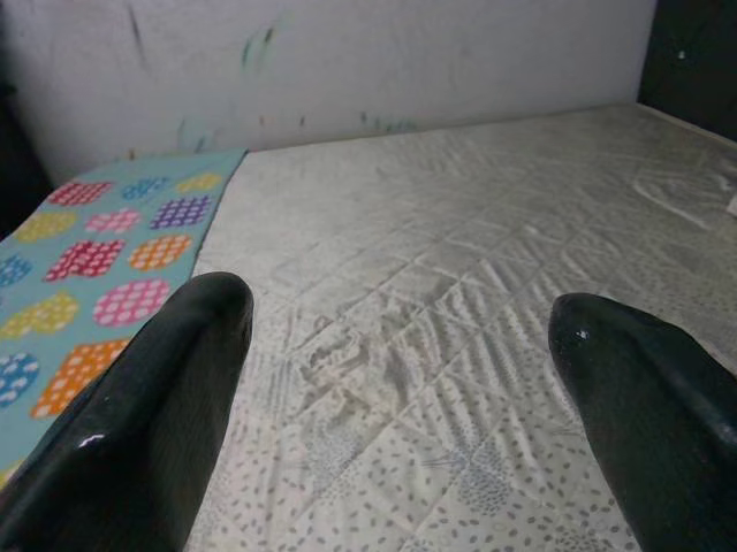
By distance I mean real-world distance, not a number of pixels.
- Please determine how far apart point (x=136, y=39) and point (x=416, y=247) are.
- 0.994 metres.
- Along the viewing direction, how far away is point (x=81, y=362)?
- 0.692 metres.
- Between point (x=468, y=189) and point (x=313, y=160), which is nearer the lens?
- Point (x=468, y=189).
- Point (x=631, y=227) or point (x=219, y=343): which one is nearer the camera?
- Point (x=219, y=343).
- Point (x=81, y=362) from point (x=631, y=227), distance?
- 0.950 metres.
